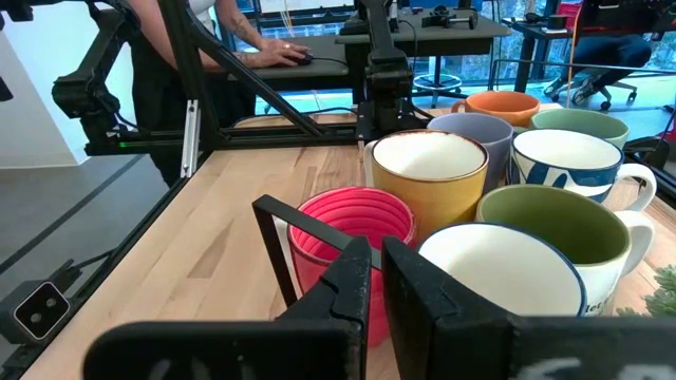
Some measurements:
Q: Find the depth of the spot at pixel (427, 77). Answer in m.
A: 3.324
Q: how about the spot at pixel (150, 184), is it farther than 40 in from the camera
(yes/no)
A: Yes.
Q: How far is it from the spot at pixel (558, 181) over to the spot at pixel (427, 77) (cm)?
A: 330.4
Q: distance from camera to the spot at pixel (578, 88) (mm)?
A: 2989
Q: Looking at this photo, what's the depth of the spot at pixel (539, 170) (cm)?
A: 27.7
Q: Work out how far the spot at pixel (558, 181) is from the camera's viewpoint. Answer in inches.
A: 10.6
